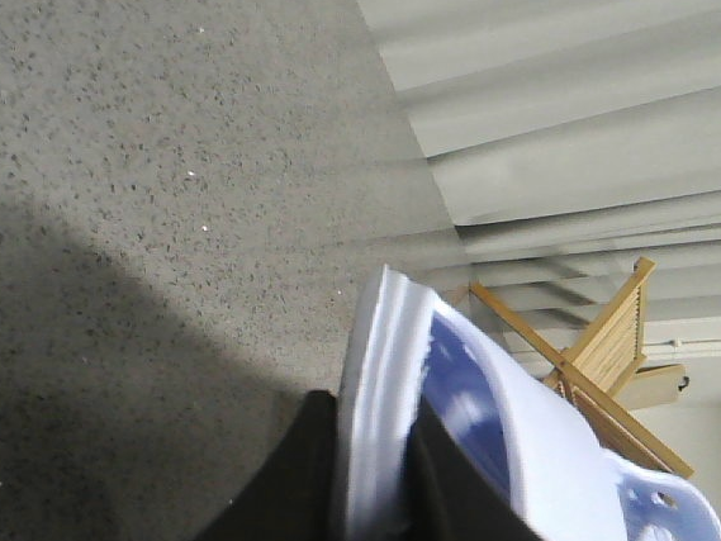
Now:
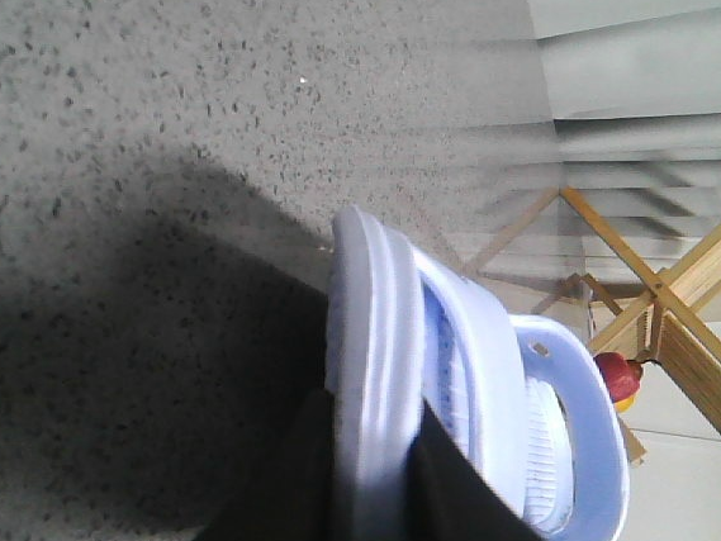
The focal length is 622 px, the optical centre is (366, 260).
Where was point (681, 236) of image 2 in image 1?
[588, 324]
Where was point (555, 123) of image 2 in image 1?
[457, 229]
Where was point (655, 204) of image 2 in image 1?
[560, 296]
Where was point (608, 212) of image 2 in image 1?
[519, 306]
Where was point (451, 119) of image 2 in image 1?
[337, 213]
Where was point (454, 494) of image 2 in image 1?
on the gripper
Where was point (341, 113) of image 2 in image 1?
[226, 199]
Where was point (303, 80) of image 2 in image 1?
[191, 173]
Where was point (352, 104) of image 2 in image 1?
[237, 194]
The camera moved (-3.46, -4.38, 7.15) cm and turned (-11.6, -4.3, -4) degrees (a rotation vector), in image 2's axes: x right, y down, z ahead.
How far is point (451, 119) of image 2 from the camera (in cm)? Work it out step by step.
Same point in image 1: (337, 213)
Lens distortion: small
Without the rotation = (337, 213) rotated by (11.6, 4.3, 4) degrees = (392, 82)
Shift in x = 392 - 451 = -59 px
Pixels from centre = 392 - 366 = 26 px
Depth = (focal length × move right - pixels from centre × move ahead) / shift = (622 × (-3.46) - 26 × 7.15) / (-59) = (-2152.12 - 185.9) / (-59) = -2338.02 / (-59) = 39.6 cm
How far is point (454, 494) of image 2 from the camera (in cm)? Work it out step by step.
Same point in image 1: it moves with the camera, so can't triangulate
Depth ≈ 8.0 cm
